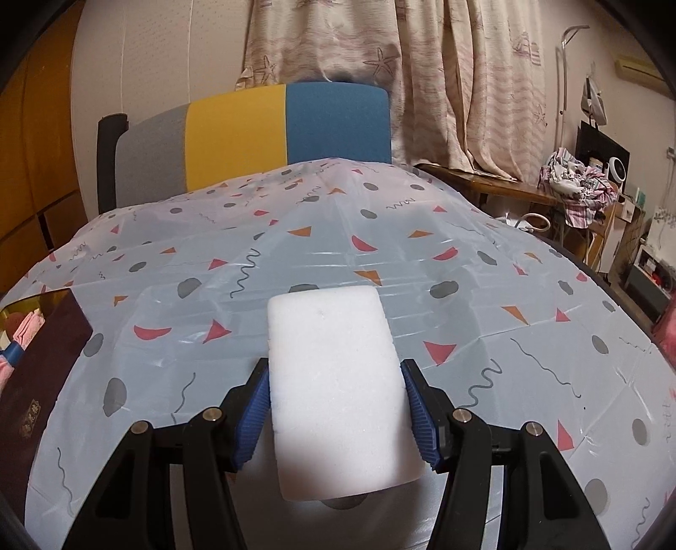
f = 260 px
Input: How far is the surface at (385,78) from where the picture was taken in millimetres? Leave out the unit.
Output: 754
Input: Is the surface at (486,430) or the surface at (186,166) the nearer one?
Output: surface at (486,430)
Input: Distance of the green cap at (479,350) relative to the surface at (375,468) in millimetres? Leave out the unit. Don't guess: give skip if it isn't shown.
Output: skip
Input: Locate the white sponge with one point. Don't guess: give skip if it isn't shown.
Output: (334,394)
